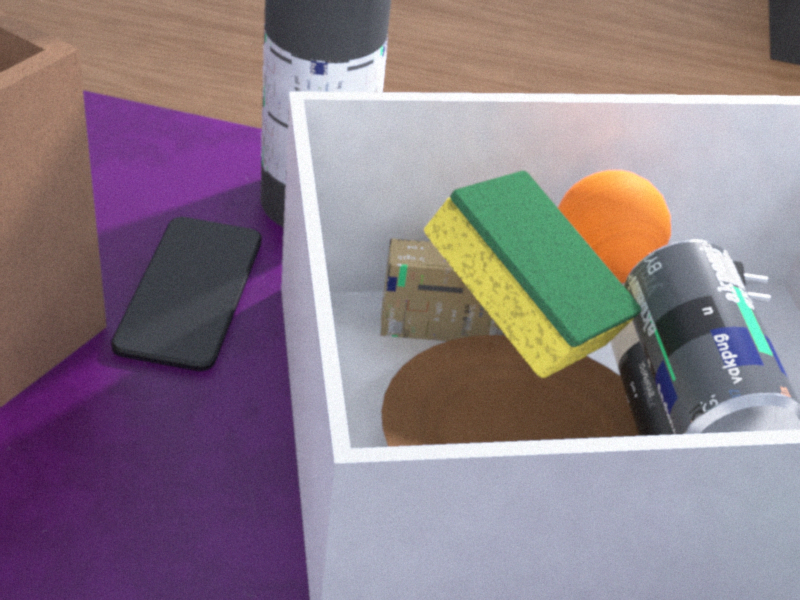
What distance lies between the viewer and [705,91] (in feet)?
7.82

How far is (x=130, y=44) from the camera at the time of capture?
2293mm

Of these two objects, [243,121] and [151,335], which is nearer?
[151,335]

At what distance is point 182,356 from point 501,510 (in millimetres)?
299

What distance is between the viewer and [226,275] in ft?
2.76

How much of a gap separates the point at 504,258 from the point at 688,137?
24.2 cm

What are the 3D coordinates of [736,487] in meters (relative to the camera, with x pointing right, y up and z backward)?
(0.167, -0.093, -0.574)

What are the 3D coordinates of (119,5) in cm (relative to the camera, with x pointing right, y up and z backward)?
(-58.2, 61.1, -239.9)

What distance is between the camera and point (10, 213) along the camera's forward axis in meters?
0.67

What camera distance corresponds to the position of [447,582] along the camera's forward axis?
1.961 ft

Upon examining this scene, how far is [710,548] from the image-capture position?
2.001 ft

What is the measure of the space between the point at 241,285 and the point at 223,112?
1378mm

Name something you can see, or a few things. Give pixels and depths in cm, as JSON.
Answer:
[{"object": "sponge", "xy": [531, 271], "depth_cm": 61.9}, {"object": "phone", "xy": [188, 295], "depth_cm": 82.1}]

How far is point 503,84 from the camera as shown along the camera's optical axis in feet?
7.62

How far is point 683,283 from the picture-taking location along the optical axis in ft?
2.09

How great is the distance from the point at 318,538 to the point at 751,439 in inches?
8.82

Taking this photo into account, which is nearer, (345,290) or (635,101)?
(635,101)

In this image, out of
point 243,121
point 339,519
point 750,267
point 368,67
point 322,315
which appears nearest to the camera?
point 339,519
